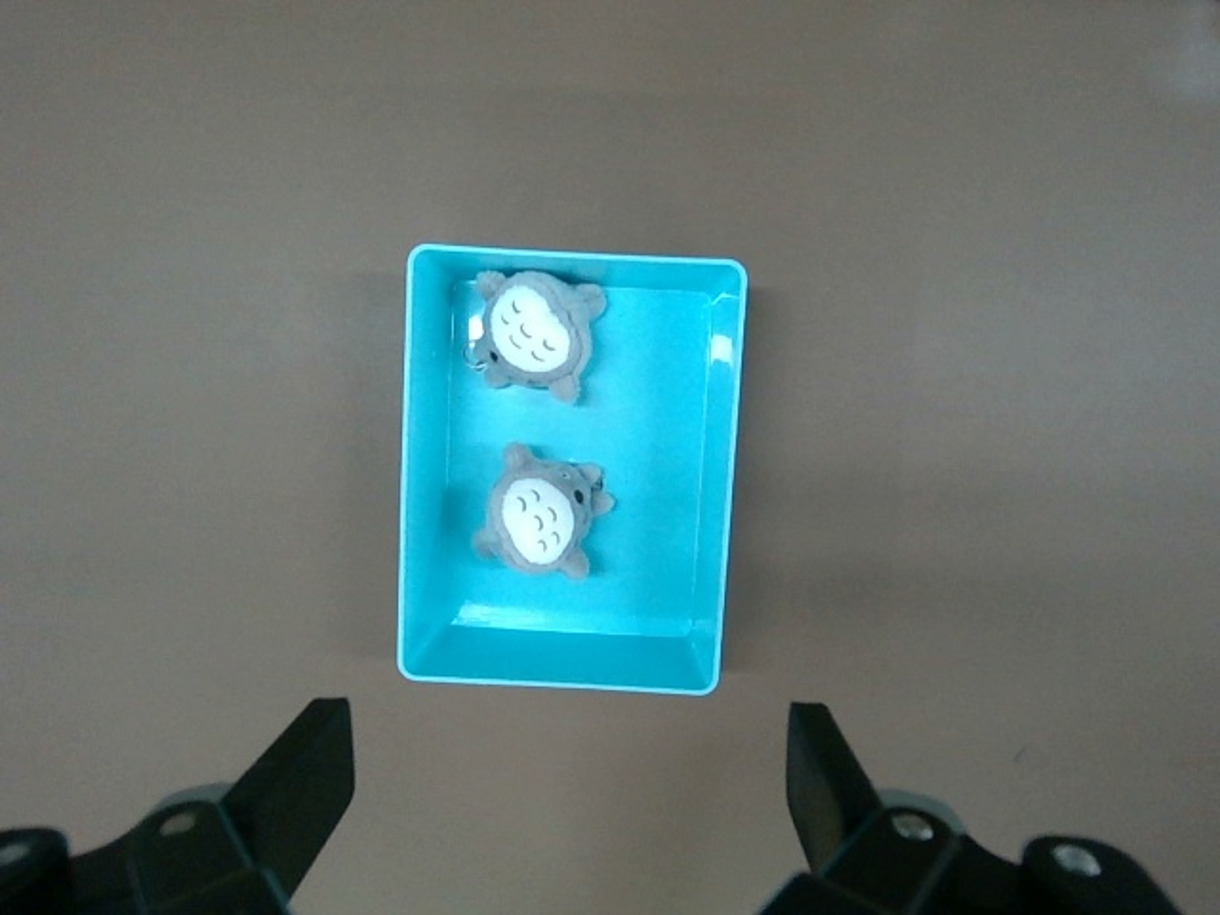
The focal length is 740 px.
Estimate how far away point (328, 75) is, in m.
0.606
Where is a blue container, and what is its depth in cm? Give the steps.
Location: (725, 477)
Opposite edges: (556, 687), (578, 254)
Size in the image = sqrt((578 - 556)**2 + (687 - 254)**2) = 434 px
Actual size ~ 32.4 cm
Distance from the camera = focal length * actual size / size in the image = 740 * 32.4 / 434 = 55.2 cm
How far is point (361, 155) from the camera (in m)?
0.613
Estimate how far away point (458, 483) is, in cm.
64.1
